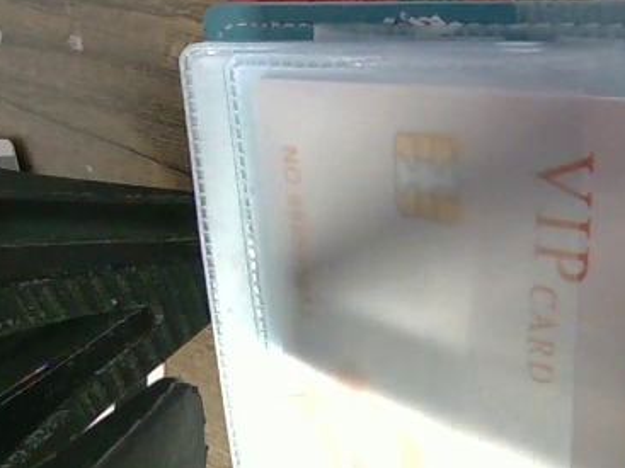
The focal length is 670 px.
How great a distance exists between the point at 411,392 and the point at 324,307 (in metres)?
0.018

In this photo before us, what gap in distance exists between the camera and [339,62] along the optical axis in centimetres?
8.5

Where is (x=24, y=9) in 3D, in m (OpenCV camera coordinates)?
(-0.067, -0.053, 0.160)

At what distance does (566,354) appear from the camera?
3.16 inches

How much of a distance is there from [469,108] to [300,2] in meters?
0.043

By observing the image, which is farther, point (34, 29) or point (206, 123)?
point (34, 29)

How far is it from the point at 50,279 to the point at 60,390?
0.088ft

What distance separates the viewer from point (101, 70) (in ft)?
0.492

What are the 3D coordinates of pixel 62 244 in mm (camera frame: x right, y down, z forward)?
(-40, 1, 114)

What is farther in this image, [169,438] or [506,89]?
[169,438]

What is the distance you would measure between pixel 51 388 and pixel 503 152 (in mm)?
92

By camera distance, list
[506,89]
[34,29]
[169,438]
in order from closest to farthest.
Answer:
[506,89]
[169,438]
[34,29]

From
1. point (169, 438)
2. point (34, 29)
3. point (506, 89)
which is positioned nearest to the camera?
point (506, 89)

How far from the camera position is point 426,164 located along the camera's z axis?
0.082 m

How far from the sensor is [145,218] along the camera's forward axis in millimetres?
132

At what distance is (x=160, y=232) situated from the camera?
0.442 feet

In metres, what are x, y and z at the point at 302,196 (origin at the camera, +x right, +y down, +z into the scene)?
(-0.001, -0.005, 0.095)

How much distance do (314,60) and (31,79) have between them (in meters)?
0.107

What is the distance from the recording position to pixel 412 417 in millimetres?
99

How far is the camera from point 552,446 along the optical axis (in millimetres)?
87

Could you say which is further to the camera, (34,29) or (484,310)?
(34,29)

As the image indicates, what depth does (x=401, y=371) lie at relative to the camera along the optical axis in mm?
97

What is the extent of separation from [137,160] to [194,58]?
60 millimetres
